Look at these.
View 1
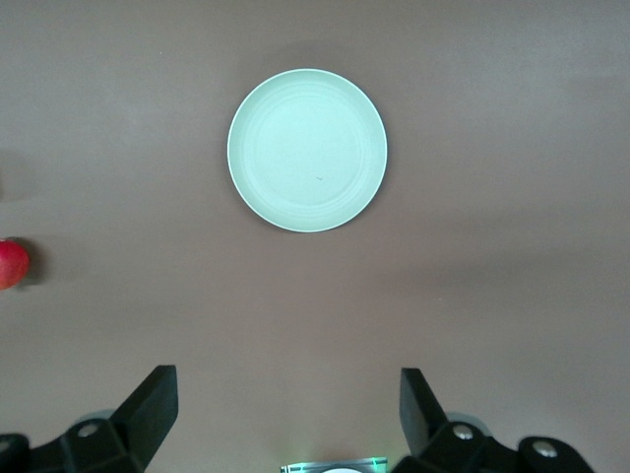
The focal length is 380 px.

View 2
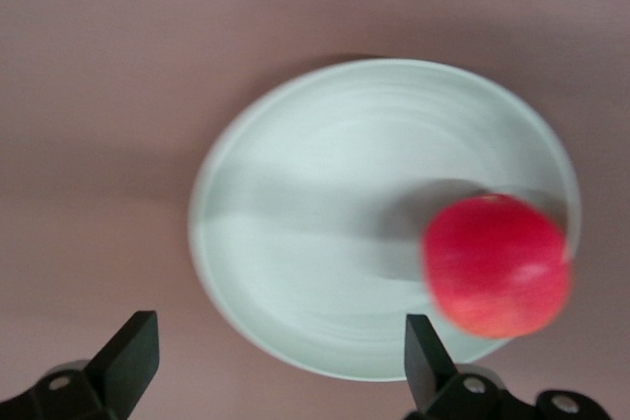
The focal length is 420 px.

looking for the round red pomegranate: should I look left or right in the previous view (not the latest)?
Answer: Left
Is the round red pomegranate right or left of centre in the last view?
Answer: Right
